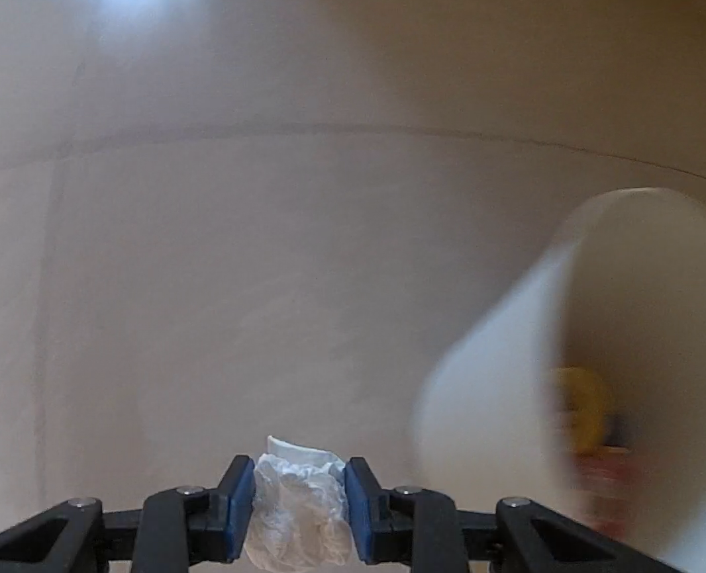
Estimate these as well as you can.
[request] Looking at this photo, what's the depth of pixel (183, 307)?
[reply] Roughly 44.7 cm from the viewpoint.
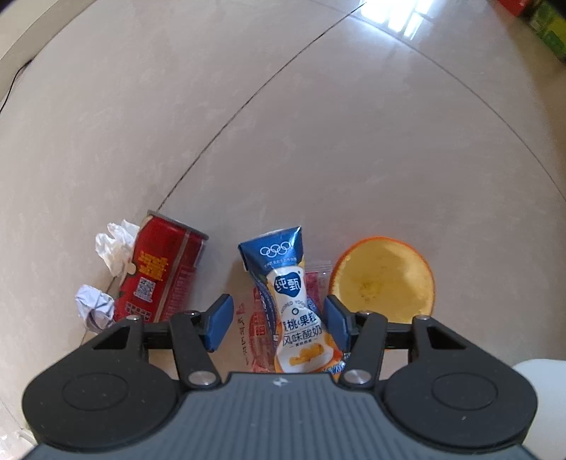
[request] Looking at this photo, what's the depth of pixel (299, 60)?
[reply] Roughly 23.1 cm from the viewpoint.
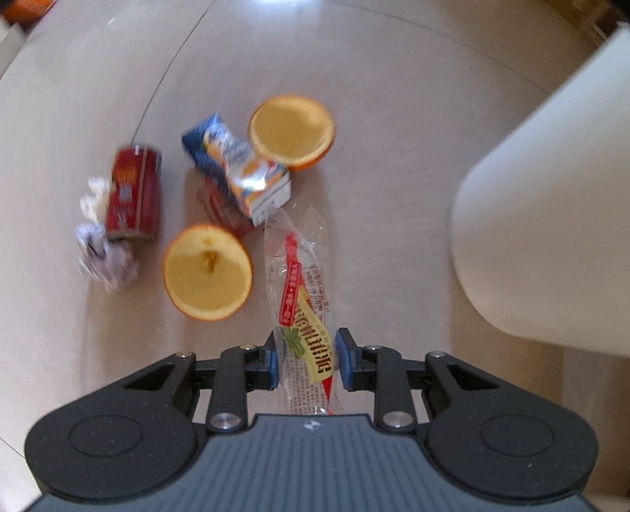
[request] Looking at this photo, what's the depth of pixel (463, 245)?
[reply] Roughly 25.2 cm from the viewpoint.
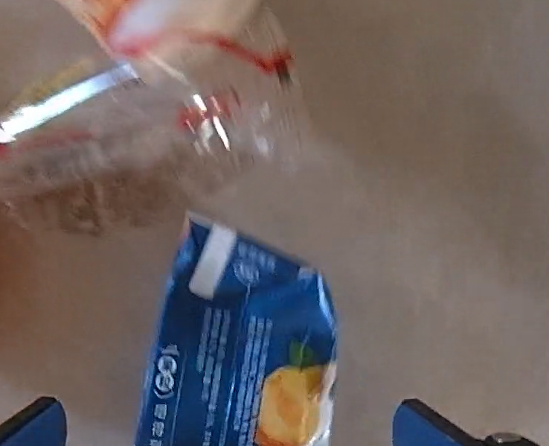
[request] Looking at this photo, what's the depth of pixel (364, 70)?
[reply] Roughly 21.6 cm from the viewpoint.
